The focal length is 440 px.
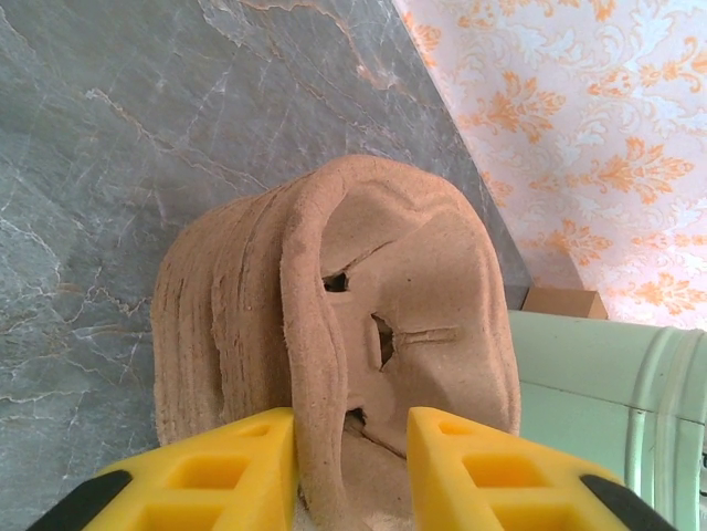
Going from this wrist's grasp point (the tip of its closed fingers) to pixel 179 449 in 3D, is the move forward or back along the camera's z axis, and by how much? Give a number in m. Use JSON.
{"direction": "back", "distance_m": 0.023}

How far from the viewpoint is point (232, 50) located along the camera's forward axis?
7.65 inches

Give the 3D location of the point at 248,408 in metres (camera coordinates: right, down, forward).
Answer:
(-0.022, 0.031, 0.095)

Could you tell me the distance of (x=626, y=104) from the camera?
0.895 ft

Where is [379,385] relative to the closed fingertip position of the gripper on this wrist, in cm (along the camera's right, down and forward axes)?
(1.0, 1.0, 6.8)

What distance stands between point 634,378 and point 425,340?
0.094 m

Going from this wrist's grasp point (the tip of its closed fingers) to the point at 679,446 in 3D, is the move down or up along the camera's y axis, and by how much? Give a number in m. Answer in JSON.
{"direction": "down", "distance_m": 0.032}

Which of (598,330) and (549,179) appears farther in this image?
(549,179)

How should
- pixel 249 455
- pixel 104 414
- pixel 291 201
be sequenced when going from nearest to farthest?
pixel 249 455
pixel 291 201
pixel 104 414

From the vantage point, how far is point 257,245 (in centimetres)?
9.7

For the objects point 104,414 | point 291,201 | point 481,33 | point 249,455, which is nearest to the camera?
point 249,455

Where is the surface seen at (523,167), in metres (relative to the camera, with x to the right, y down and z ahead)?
(0.141, -0.079, 0.348)

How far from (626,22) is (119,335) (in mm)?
301

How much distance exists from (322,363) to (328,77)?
0.189m

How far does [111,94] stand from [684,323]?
0.482 m

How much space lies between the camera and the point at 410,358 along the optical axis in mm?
163

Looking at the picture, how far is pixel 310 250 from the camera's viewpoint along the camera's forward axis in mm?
93

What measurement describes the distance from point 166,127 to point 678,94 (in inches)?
11.19

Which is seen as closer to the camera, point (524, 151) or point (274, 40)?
point (274, 40)

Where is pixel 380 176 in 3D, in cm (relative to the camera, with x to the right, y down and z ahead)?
(0.9, -2.5, 11.9)

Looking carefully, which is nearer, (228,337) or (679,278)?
(228,337)

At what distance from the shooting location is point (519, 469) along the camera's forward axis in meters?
0.070

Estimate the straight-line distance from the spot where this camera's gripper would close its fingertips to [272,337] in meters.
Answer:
0.026

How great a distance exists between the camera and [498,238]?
0.367 metres

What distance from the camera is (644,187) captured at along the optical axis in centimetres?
31.2

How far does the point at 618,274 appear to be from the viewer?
39.2 cm
